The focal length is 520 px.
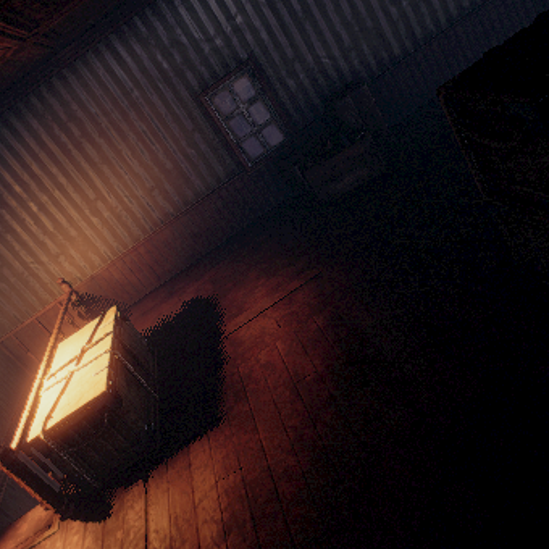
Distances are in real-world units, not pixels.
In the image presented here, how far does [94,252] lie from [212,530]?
19.5 ft

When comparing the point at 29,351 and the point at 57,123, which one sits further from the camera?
the point at 29,351

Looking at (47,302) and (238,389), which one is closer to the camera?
(238,389)

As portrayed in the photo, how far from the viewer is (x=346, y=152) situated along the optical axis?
24.9ft

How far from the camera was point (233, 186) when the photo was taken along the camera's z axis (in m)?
8.93

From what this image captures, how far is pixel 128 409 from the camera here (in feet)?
17.0

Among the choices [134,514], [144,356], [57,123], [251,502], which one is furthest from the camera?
[57,123]

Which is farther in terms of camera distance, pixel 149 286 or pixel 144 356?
pixel 149 286

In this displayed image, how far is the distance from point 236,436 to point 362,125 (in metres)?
5.28

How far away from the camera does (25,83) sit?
755cm

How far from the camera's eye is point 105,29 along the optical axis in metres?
7.60

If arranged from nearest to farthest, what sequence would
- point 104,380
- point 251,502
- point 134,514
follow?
point 251,502 < point 134,514 < point 104,380

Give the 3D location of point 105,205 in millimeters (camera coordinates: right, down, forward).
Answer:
(-2889, -1160, 8561)

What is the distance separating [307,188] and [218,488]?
5.31 metres

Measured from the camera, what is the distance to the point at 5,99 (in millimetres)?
7593

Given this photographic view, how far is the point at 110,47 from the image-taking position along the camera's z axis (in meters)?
7.75

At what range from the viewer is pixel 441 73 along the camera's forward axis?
908cm

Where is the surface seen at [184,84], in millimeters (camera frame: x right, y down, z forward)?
(-1466, -3040, 8191)

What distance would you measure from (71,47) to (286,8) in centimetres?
338

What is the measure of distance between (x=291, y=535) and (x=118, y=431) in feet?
7.58

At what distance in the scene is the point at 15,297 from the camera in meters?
8.74

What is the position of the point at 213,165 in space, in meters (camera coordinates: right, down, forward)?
(-1.07, -1.86, 8.76)

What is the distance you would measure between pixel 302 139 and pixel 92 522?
259 inches
